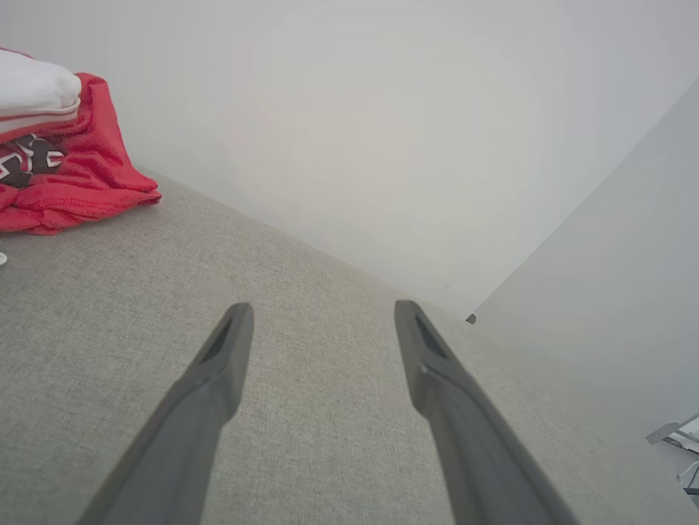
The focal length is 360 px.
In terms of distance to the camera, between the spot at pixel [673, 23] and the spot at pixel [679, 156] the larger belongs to the spot at pixel [679, 156].
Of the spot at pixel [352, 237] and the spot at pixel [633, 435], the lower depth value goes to the spot at pixel [633, 435].
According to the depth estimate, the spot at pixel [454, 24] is 0.49 m from the camera.
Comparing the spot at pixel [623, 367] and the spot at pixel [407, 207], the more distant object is the spot at pixel [623, 367].
